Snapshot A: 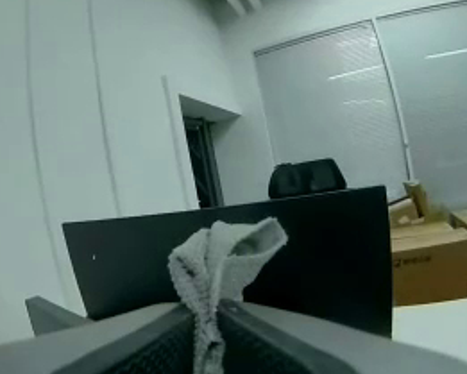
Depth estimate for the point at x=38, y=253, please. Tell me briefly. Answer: Maybe 0.709 m.
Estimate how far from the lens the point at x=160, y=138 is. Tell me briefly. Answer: Close to 1.382 m.
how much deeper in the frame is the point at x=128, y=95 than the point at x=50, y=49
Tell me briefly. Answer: Estimated 0.382 m.
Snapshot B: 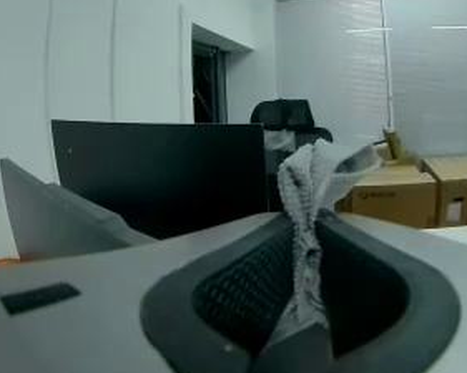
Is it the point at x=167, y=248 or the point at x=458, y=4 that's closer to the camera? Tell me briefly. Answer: I'd say the point at x=167, y=248.
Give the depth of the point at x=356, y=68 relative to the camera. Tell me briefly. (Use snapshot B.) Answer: Maybe 2.087 m.
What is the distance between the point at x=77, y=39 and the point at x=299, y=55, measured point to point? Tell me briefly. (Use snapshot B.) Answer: They're about 2.086 m apart.
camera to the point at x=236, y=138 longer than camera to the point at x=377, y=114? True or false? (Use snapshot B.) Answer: False.
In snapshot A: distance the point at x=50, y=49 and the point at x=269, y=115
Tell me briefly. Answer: Just about 2.065 m.
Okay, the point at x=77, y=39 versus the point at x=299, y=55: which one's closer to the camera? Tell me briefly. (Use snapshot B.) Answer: The point at x=77, y=39 is closer.
